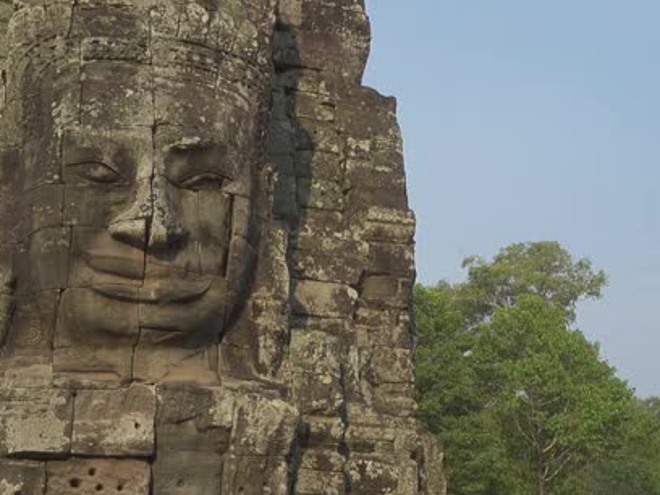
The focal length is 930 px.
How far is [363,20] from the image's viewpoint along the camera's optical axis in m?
8.07

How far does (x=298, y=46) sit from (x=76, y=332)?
143 inches

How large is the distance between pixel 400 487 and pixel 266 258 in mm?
2362

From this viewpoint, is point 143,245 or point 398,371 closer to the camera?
point 143,245

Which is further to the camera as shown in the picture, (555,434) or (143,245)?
(555,434)

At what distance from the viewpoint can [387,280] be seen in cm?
760

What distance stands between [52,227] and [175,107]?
2.92ft

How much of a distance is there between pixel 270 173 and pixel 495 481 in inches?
952

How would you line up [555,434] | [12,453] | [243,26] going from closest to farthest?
[12,453], [243,26], [555,434]

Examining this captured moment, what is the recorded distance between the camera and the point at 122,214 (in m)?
4.66

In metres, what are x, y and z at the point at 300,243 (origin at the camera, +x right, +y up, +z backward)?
(-0.22, 0.03, -6.76)

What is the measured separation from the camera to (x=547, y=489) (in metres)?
30.2

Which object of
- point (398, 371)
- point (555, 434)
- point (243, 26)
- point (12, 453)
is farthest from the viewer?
point (555, 434)

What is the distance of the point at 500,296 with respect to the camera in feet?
134

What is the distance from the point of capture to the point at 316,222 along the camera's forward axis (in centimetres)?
690

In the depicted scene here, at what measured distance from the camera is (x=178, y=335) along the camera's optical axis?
189 inches

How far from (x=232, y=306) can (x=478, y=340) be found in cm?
2581

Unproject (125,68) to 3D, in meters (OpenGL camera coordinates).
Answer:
(-1.09, 0.95, -4.91)

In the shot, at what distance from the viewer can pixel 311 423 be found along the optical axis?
5992 mm

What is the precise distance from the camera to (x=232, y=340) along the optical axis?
5146 millimetres

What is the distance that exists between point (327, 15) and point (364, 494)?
13.0 feet

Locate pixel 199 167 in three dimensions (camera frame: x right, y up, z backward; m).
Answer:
(-0.69, 0.42, -4.92)

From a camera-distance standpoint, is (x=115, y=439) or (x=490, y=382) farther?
(x=490, y=382)
